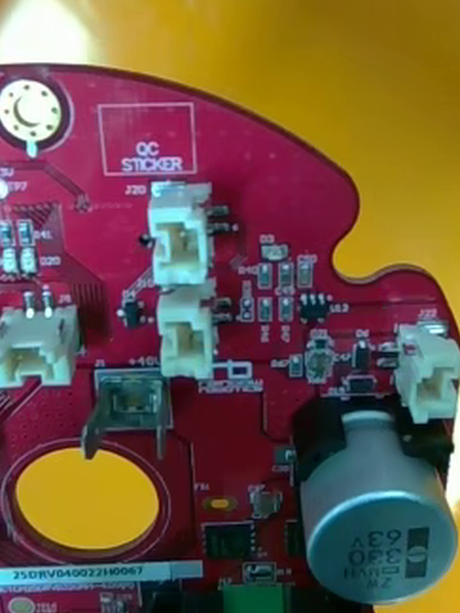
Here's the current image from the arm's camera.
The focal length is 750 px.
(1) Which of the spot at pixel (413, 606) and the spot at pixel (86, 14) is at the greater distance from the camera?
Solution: The spot at pixel (413, 606), by depth.
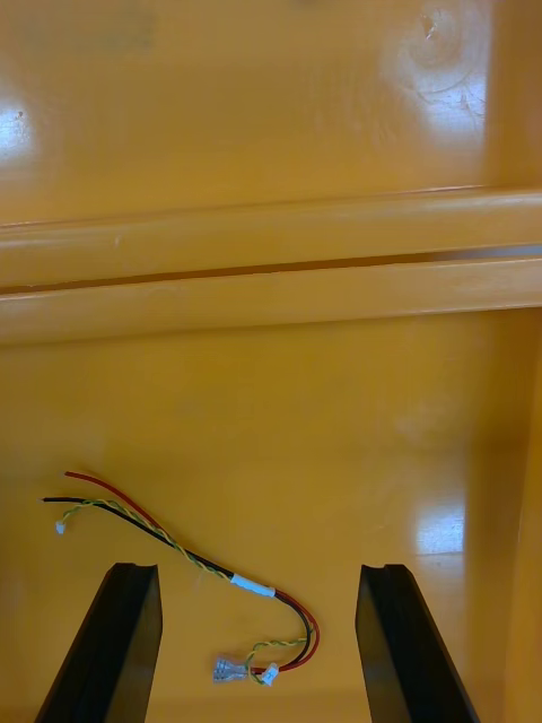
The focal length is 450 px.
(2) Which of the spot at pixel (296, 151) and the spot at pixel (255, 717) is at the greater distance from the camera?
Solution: The spot at pixel (255, 717), by depth.
